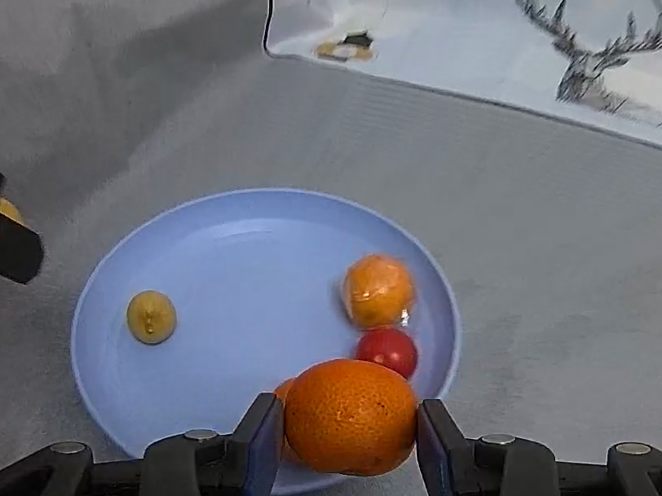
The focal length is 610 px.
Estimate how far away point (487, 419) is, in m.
0.29
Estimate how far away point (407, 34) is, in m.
0.60
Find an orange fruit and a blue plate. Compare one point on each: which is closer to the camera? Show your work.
Orange fruit: at (350, 414), depth ≈ 12.8 cm
Blue plate: at (250, 267), depth ≈ 34.8 cm
Compare the depths: 12.8 < 34.8
Answer: orange fruit
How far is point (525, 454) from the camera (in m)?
0.09
